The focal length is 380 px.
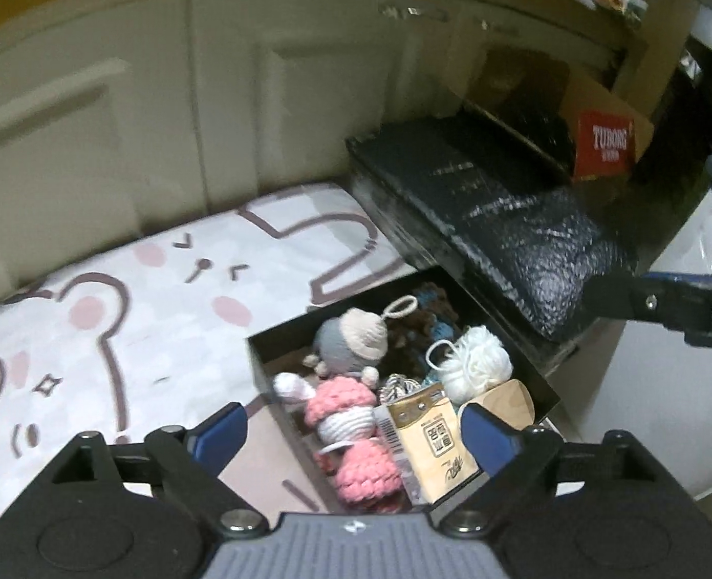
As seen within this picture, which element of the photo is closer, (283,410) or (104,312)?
(283,410)

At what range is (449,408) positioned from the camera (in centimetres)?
26.4

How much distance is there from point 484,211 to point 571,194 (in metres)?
0.173

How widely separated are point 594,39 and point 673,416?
75.4cm

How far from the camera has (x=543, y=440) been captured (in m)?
0.088

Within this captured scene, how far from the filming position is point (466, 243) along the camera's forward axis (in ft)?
1.263

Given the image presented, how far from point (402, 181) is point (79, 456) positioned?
41.7cm

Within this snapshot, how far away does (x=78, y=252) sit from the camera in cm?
37.8

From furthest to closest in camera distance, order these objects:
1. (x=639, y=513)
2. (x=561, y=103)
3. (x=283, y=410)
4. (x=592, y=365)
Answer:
(x=561, y=103) > (x=592, y=365) > (x=283, y=410) > (x=639, y=513)

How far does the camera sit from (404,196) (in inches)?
16.69

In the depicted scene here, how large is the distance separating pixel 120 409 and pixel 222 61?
0.357m

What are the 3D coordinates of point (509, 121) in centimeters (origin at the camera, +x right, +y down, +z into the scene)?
(27.8, -31.1, 60.9)

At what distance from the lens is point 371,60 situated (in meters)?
0.425

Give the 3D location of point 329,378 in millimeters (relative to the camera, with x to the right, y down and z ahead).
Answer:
(-23, 76, 320)

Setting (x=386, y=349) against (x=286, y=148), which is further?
(x=286, y=148)

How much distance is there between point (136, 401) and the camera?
296mm

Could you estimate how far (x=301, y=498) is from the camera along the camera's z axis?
26.4 centimetres

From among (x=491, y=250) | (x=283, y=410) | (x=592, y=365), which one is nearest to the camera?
(x=283, y=410)

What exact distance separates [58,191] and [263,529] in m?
0.425

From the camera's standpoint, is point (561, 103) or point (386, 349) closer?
point (386, 349)

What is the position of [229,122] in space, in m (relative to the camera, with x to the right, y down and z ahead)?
(-0.144, -0.193, 0.391)

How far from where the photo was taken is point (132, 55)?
0.872ft

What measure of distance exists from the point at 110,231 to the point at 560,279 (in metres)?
0.519
